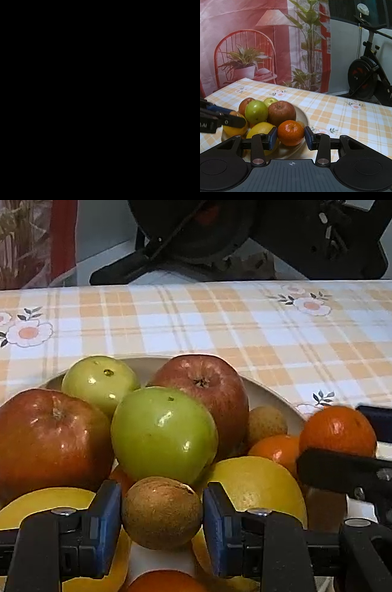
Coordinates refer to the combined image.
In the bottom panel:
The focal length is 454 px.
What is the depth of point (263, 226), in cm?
122.0
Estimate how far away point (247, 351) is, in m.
0.360
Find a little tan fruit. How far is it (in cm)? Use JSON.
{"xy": [268, 422], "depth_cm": 25.8}
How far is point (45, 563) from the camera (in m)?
0.082
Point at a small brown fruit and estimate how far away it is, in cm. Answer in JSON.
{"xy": [162, 512], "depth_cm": 13.9}
